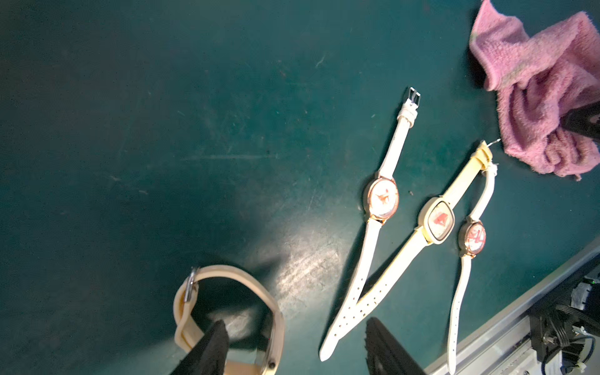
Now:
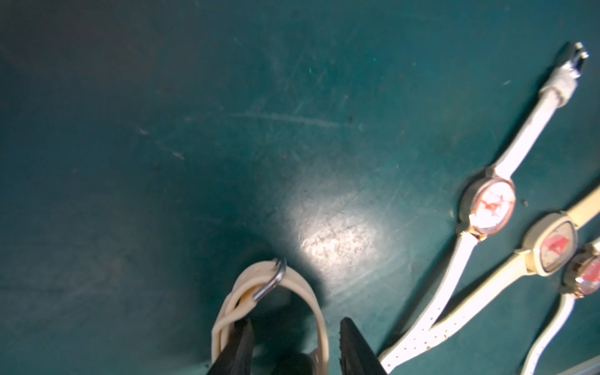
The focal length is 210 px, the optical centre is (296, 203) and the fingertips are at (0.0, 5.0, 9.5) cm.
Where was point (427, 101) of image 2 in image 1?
[320, 134]
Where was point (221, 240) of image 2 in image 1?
[182, 250]
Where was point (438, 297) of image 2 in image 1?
[359, 270]
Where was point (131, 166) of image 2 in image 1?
[107, 204]
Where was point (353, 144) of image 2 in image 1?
[273, 168]
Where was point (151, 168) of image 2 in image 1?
[123, 203]
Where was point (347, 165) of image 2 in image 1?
[272, 183]
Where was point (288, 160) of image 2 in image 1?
[227, 185]
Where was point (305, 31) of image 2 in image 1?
[226, 101]
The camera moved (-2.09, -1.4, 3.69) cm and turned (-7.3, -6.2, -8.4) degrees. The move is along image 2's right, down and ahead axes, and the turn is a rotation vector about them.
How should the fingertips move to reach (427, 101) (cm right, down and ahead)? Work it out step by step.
Match in image 1: (320, 134)
Lens distortion: small
Without the rotation = (320, 134) rotated by (7.3, 6.2, 8.4) degrees = (358, 107)
Shift in x = 358 - 427 = -69 px
Pixels from centre = 358 - 296 = 62 px
Depth = (focal length * move right - pixels from centre * move ahead) / shift = (210 * (-2.09) - 62 * 3.69) / (-69) = (-438.9 - 228.78) / (-69) = -667.68 / (-69) = 9.7 cm
Right of the camera ≈ 6.1 cm
Down from the camera ≈ -4.4 cm
Offset = (right, down, depth) - fingertips = (6.1, -4.4, 9.7) - (0.0, 5.0, 9.5) = (6.1, -9.4, 0.2) cm
Between the fingers? no
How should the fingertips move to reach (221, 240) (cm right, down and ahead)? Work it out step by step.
Match in image 1: (182, 250)
Lens distortion: small, but non-square pixels can throw off triangulation
Depth by eye ≈ 8.9 cm
Right of the camera ≈ -3.2 cm
Down from the camera ≈ 1.4 cm
Offset = (right, down, depth) - fingertips = (-3.2, 1.4, 8.9) - (0.0, 5.0, 9.5) = (-3.2, -3.6, -0.6) cm
Between the fingers? no
